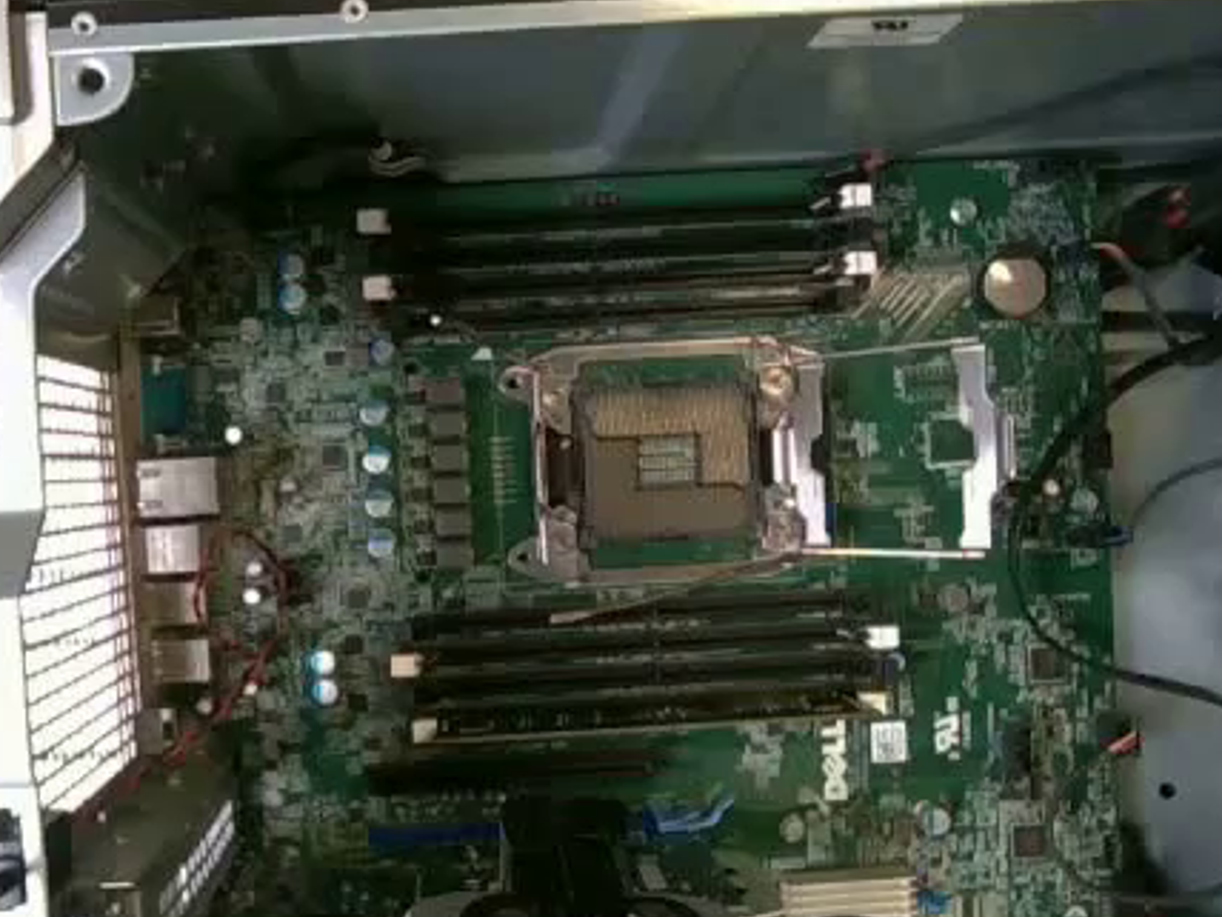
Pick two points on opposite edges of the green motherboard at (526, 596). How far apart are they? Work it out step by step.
Real span ~ 25.8 cm
Opposite edges: (199, 607), (1006, 580)
Span in the image = sqrt((1006 - 199)**2 + (607 - 580)**2) = 807 px
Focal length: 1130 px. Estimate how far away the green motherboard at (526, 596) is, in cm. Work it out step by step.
Distance from the camera = focal length * real span / span in the image = 1130 * 25.8 / 807 = 36.1 cm
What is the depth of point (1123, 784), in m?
0.378
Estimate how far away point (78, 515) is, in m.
0.284
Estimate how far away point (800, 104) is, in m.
0.297
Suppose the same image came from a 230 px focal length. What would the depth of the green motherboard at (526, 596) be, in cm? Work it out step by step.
Distance from the camera = focal length * real span / span in the image = 230 * 25.8 / 807 = 7.4 cm
